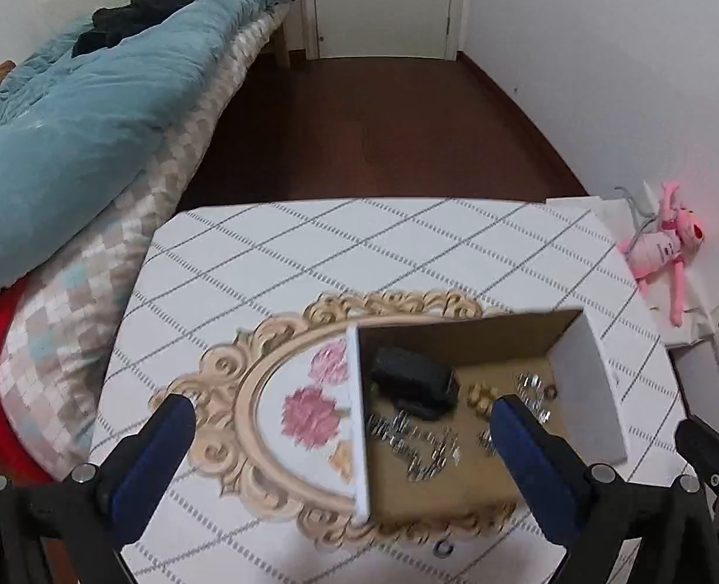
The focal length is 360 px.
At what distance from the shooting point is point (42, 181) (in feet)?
0.850

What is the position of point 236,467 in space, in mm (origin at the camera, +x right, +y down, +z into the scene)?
(-90, 131, 234)

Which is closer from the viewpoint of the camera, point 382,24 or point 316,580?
point 316,580

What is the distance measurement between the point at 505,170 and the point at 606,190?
0.400 metres

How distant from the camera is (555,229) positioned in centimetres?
38.2

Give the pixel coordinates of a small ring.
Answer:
(445, 548)

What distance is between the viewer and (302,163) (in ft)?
3.876

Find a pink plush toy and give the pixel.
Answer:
(659,251)

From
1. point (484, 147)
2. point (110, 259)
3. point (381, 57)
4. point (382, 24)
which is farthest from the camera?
point (381, 57)

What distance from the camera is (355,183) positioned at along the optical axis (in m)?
1.120

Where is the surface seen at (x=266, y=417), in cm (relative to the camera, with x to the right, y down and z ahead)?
(-7.0, 9.7, 25.8)

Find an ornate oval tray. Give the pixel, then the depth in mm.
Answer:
[273, 473], 234 mm

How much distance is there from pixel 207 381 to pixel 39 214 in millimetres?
261

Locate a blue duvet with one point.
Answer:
(44, 140)

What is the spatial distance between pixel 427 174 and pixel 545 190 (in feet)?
1.478

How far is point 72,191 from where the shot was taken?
295 millimetres

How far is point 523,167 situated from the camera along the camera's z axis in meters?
1.224

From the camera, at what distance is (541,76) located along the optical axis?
3.659 feet

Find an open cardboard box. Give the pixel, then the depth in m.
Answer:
(589, 392), 0.222 m

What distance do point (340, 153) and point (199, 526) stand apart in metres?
1.214

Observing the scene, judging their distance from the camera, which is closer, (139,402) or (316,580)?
(316,580)

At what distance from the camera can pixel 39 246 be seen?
0.886ft

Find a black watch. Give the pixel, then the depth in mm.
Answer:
[413, 376], 224 mm
